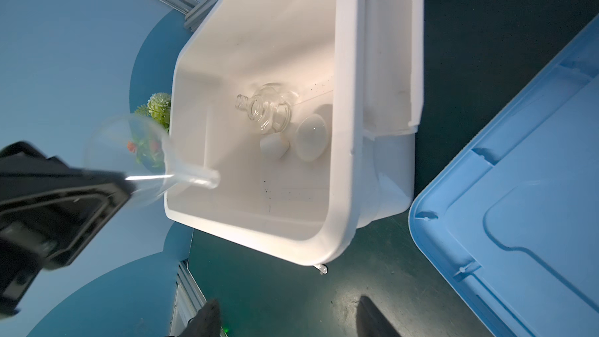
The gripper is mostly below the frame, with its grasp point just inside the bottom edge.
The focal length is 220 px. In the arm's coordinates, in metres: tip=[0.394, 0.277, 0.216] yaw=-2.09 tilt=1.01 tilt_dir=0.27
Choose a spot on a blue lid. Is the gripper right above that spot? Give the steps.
Blue lid: at (505, 216)
Where the gripper would land: (427, 259)
Offset right in the image ≈ 0.063 m
Offset up in the image ≈ 0.038 m
Image right, in the arm's axes = (cos(yaw), sin(yaw)) = (cos(-2.09), sin(-2.09)) = (-0.496, -0.868)
Image up, in the arm's axes = (-sin(yaw), cos(yaw)) = (0.868, -0.496)
Move = offset right × image right + offset up × image up = 0.063 × (-0.496, -0.868) + 0.038 × (0.868, -0.496) = (0.002, -0.074) m
Goal = tip + move = (0.394, 0.277) + (0.002, -0.074) = (0.396, 0.203) m
Length of the move = √(0.002² + (-0.074)²) = 0.074 m
Lined up (within 0.02 m)? 0.074 ≥ 0.02, so no
